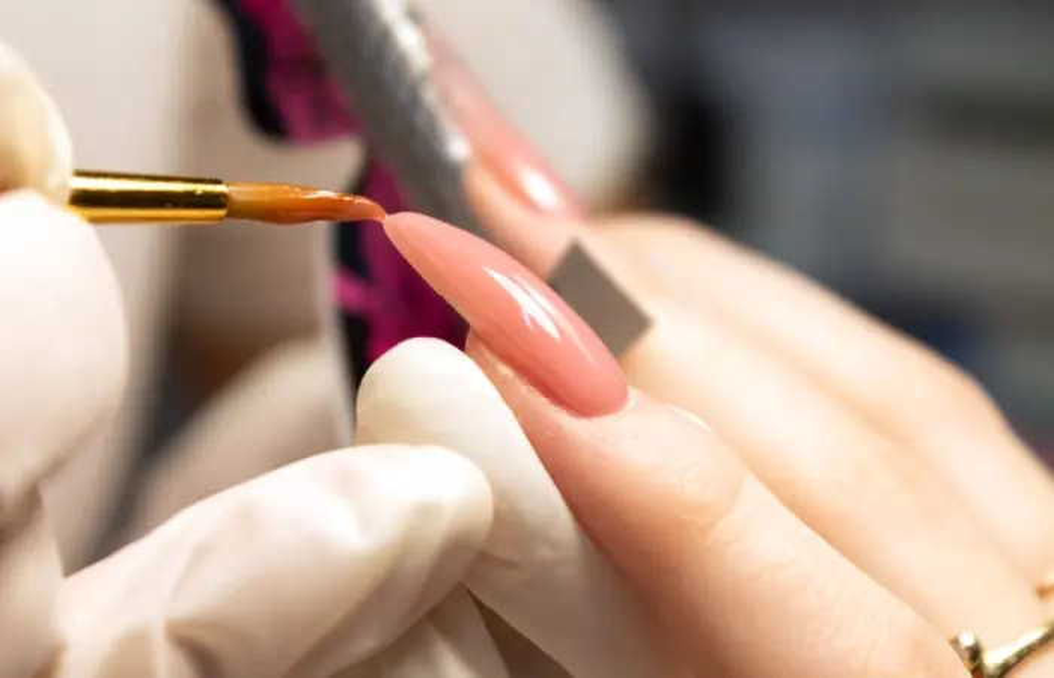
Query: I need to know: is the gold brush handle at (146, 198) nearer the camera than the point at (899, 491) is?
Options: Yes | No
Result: Yes
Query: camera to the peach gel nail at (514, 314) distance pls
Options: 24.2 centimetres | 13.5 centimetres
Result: 13.5 centimetres
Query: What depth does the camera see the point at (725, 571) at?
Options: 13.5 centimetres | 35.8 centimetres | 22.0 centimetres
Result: 13.5 centimetres
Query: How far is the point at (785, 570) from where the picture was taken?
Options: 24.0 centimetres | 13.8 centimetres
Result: 13.8 centimetres
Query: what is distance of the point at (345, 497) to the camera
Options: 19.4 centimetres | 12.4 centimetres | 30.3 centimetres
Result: 12.4 centimetres
